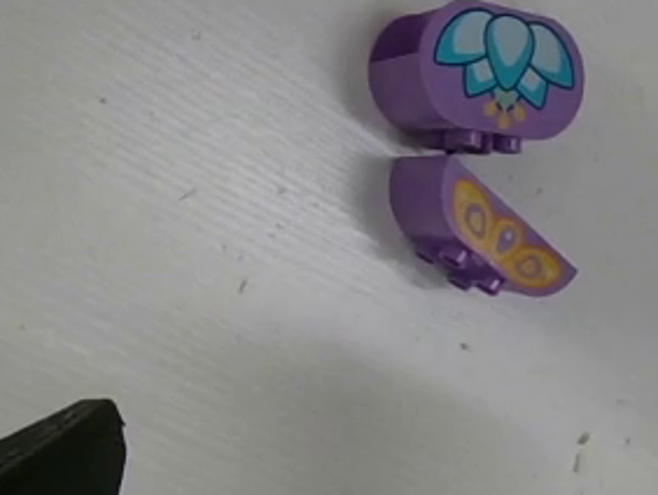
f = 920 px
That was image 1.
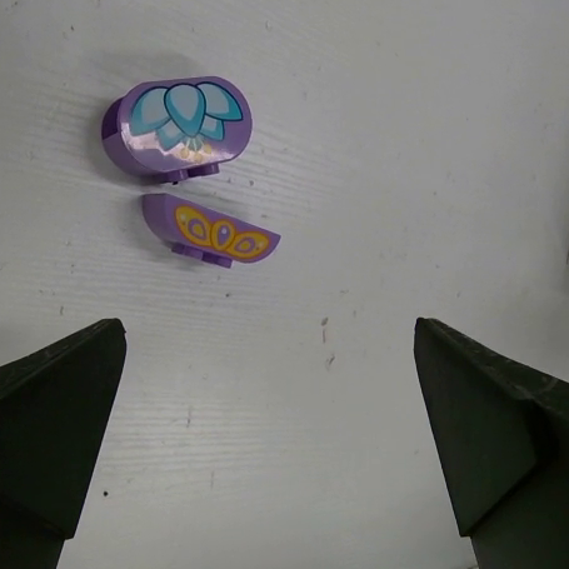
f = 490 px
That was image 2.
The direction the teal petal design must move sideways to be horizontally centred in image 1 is left.
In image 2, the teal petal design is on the left.
